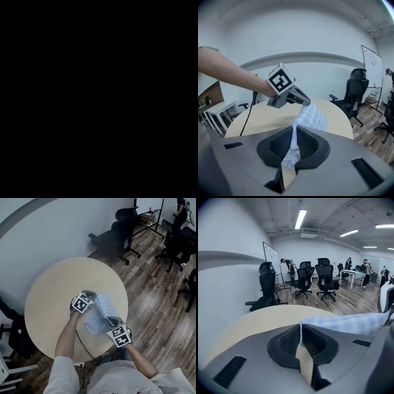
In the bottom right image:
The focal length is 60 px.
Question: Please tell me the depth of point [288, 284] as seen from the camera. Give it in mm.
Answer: 3459

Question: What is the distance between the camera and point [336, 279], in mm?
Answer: 1296

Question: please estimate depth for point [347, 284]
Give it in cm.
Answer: 233

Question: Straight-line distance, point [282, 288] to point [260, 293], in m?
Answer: 1.36

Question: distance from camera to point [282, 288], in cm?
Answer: 286

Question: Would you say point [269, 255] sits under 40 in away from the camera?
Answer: no

